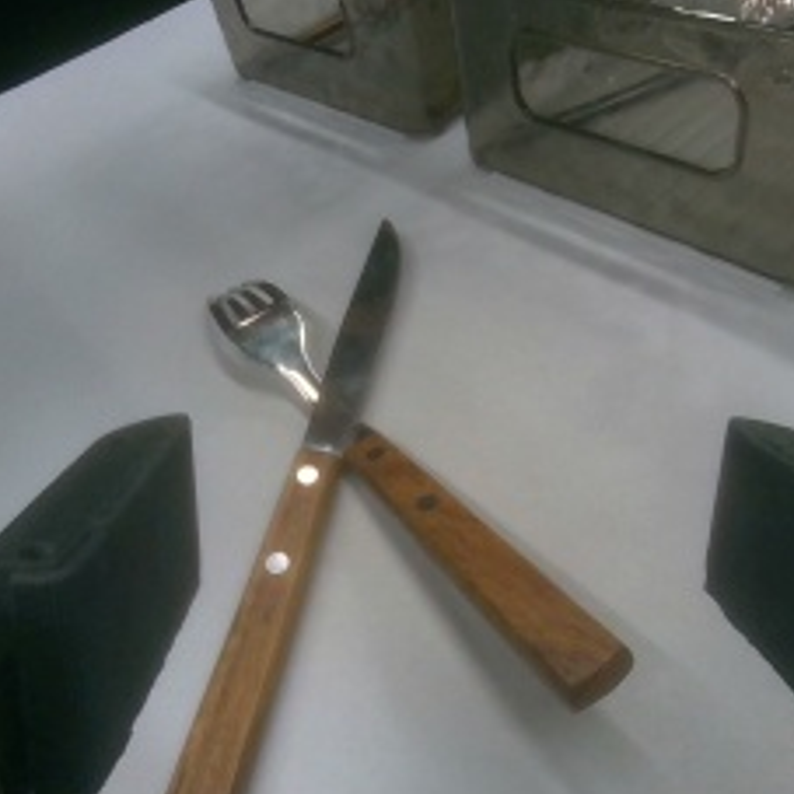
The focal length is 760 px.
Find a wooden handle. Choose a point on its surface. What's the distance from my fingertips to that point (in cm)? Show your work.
Where the fingertips would meet: pixel (444, 453), depth ≈ 11.2 cm
Wooden handle: pixel (578, 655), depth ≈ 14.4 cm
Ahead = object depth - fingertip depth = 14.4 - 11.2 = 3.2 cm
Right of the fingertips ≈ 2.8 cm
Down from the fingertips ≈ 4.0 cm
Total distance = √(ahead² + right² + down²) = √(3.2² + 2.8² + 4.0²) = 5.8 cm
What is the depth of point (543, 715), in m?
0.165
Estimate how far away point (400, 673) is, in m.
0.178
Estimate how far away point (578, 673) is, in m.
0.141
